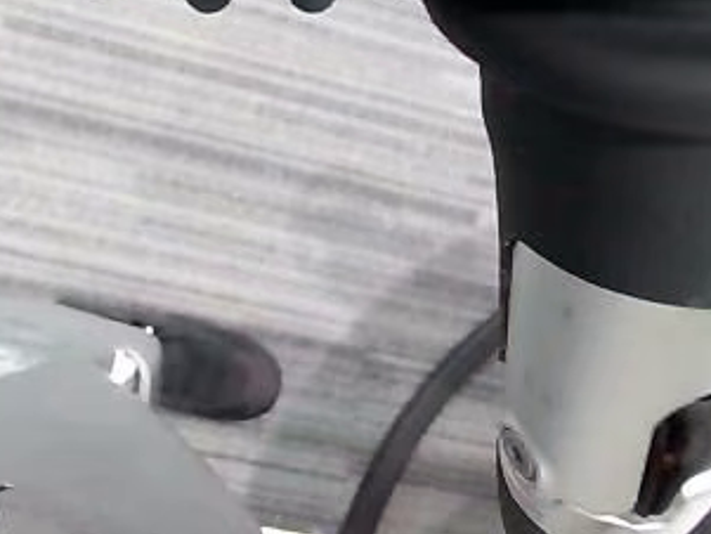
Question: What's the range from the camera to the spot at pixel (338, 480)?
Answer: 58.4 centimeters or so.

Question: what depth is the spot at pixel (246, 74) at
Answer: It's 57.6 centimeters away.

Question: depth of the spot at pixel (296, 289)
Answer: Roughly 57.5 centimeters from the viewpoint.

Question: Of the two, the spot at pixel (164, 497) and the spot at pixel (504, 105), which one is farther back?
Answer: It's the spot at pixel (164, 497).

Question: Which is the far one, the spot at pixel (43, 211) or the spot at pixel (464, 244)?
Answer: The spot at pixel (464, 244), I'd say.

